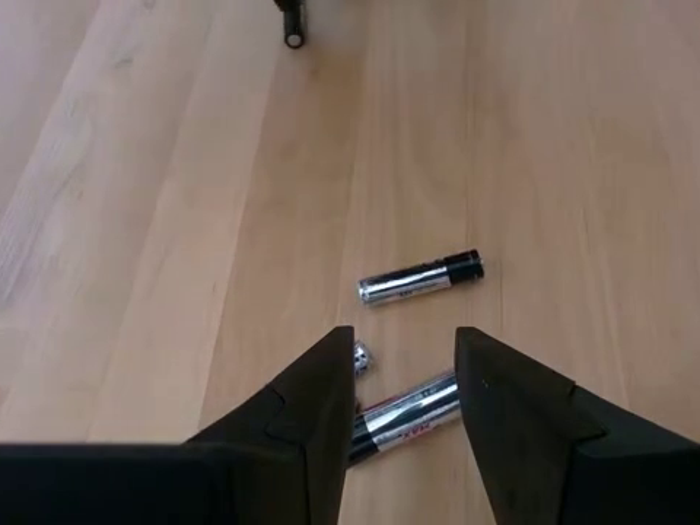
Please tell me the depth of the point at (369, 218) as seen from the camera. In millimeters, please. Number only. 184
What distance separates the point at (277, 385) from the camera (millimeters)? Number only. 74
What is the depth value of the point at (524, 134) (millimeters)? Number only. 180
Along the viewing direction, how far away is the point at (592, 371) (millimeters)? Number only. 139
